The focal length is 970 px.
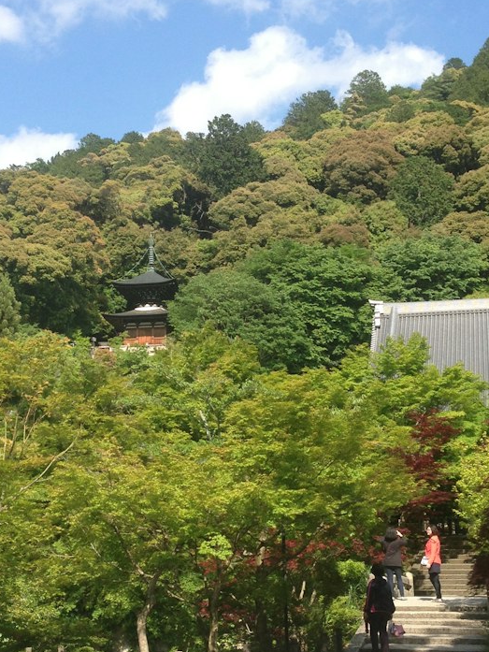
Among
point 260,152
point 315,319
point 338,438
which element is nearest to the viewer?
point 338,438

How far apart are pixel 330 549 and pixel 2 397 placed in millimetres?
5228

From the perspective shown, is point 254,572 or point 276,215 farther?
point 276,215

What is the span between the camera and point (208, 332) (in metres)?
25.5

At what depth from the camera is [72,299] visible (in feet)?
143

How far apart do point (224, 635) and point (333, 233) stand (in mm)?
31020

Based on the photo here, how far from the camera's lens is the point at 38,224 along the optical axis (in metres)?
45.3

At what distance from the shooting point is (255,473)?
12.6 metres

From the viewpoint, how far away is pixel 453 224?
1744 inches

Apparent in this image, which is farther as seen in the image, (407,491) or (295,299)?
(295,299)

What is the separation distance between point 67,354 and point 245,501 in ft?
43.7

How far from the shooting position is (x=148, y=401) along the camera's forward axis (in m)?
19.1

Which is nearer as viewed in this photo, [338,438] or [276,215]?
[338,438]

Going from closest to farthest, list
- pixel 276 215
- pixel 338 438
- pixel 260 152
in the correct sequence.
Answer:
pixel 338 438 → pixel 276 215 → pixel 260 152

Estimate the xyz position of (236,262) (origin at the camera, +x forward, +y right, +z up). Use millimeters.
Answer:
(46460, -410, 3027)

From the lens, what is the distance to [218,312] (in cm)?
3616

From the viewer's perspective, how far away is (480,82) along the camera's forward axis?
62797 millimetres

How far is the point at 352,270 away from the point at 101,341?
44.1 ft

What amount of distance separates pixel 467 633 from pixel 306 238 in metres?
32.3

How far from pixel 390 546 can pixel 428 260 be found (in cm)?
2570

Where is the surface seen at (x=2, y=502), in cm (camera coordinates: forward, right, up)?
(1209, -304, -222)

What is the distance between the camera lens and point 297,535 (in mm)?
13322

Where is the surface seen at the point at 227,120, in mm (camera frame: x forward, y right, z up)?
(59704, -1042, 12556)
